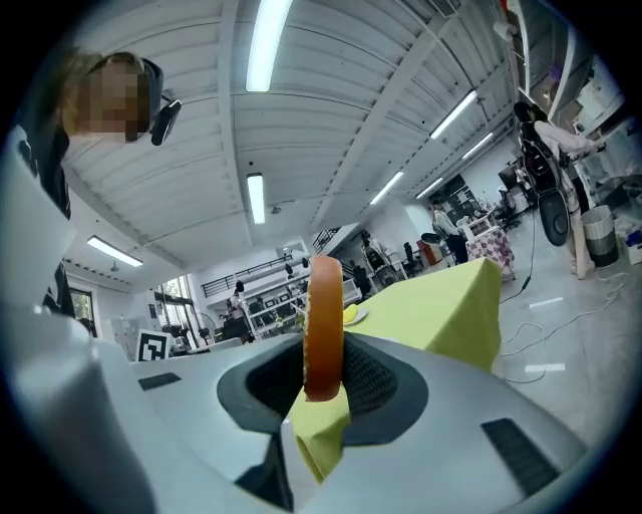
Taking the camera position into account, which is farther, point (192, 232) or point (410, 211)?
point (410, 211)

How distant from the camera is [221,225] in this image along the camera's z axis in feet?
9.021

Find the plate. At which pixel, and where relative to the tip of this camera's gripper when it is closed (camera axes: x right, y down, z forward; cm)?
(360, 314), offset (16.4, 18.8, 50.8)

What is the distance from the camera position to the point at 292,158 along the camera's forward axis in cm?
211.9

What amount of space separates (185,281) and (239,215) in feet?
22.561

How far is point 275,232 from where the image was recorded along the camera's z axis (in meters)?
4.266

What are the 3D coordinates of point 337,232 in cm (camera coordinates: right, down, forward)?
(61.5, -116.0, 669.8)

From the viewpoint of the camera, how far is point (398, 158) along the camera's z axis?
3.040m

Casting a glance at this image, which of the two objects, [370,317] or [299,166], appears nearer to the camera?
[370,317]

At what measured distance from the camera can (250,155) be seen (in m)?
1.737

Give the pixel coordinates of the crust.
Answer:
[323, 326]

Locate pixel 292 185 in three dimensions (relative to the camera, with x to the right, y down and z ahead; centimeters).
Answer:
(-61.0, -142.0, 274.0)

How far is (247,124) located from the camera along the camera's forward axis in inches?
52.12

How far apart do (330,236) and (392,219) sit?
9.442ft

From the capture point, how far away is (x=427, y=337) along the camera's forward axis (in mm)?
255

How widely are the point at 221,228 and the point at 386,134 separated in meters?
3.798

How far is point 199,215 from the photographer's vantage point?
7.210 ft

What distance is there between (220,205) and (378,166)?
135.94 inches

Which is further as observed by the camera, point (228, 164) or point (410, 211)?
point (410, 211)
